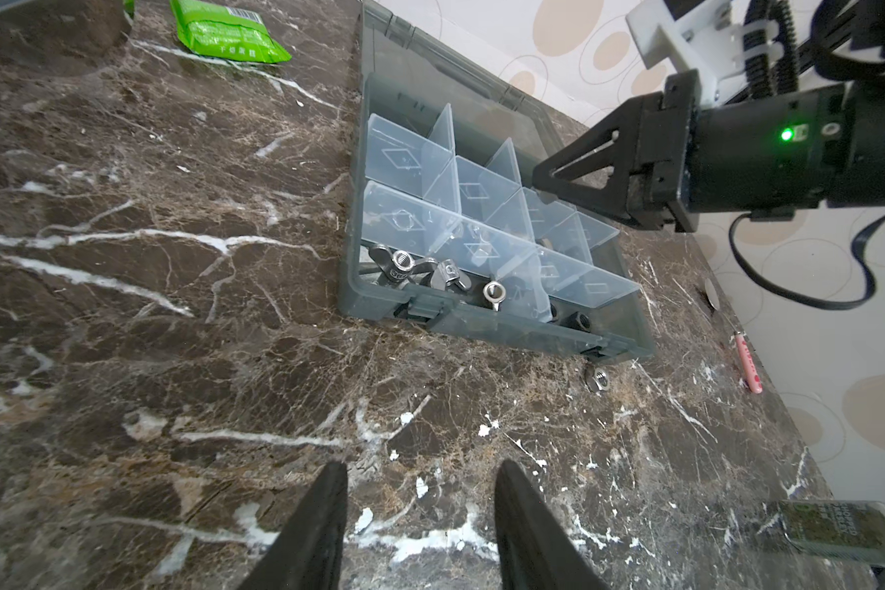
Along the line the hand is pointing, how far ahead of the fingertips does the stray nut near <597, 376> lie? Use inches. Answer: approximately 7.6 inches
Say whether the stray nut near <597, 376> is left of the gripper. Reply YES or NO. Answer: NO
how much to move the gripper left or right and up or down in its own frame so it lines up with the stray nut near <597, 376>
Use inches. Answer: right 6.9 inches, then down 5.0 inches
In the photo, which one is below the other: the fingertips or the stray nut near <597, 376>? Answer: the fingertips
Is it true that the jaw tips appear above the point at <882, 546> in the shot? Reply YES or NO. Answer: YES
